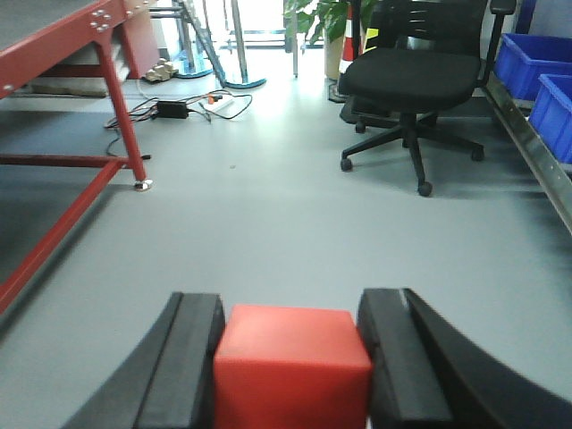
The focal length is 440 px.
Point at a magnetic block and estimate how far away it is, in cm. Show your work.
Position in the image: (292, 366)
Opposite edges: (214, 366), (371, 366)
Apparent size = 371 - 214 = 157 px
True size: about 3.2 cm
Distance = focal length * true size / apparent size = 440 * 3.2 / 157 = 9.0 cm
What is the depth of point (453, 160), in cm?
200.4
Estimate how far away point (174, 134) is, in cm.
236.9
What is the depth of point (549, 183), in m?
1.341
